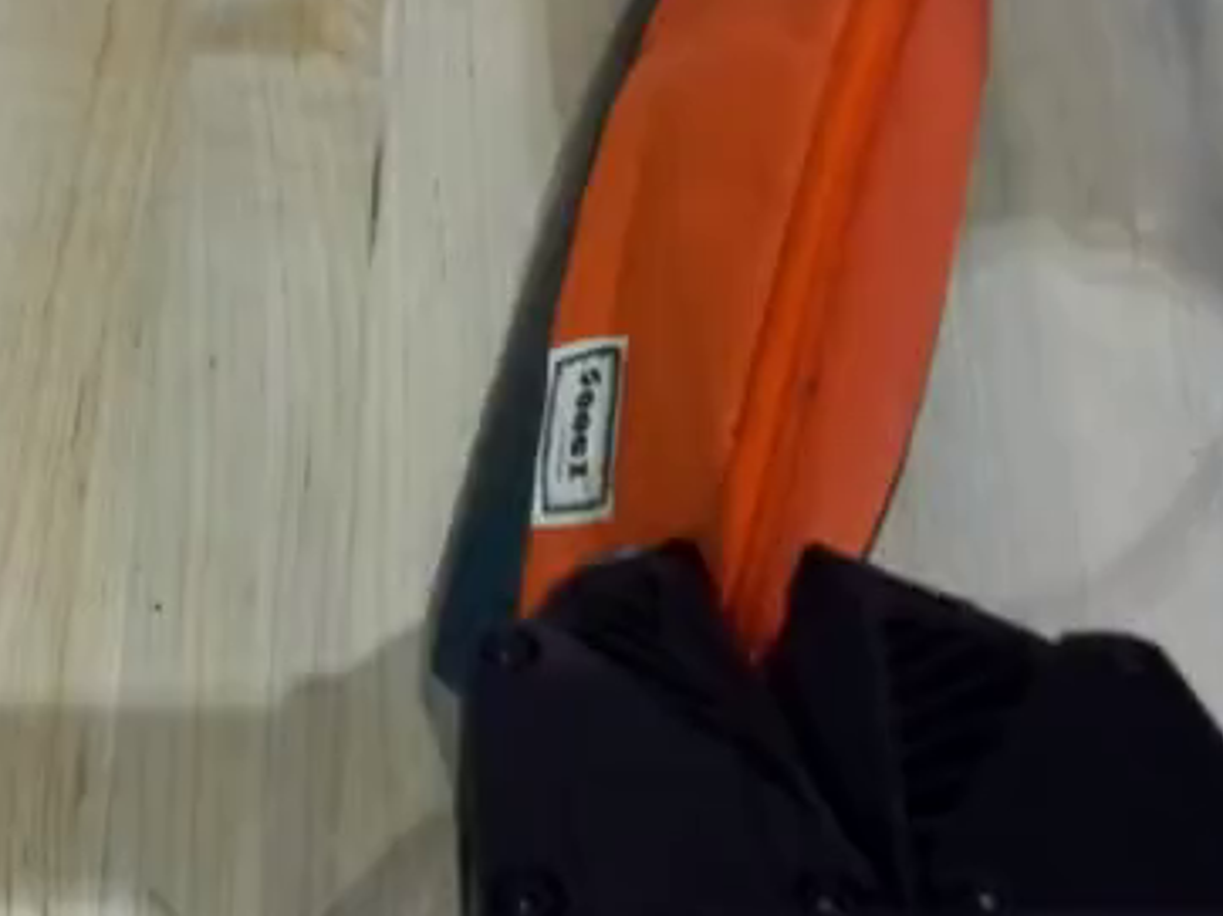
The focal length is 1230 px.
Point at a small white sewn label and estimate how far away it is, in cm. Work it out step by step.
Position in the image: (576, 454)
Edge pixels: (571, 525), (587, 343)
Size in pixels = sqrt((587 - 571)^2 + (525 - 343)^2) = 183 px
Real size: about 3.4 cm
Distance from the camera = focal length * real size / size in pixels = 1230 * 3.4 / 183 = 22.9 cm
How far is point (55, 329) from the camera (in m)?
0.264
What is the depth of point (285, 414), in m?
0.270
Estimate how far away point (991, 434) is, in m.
0.310
